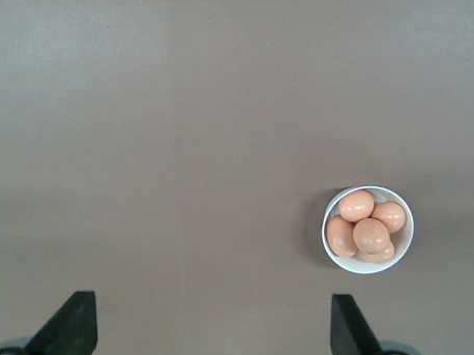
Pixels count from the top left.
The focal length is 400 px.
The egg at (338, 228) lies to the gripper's right.
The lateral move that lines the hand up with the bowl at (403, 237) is twenty-two centimetres to the right.
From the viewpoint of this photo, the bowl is fifty-two centimetres away.
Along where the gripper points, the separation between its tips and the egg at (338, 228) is thirty-four centimetres.
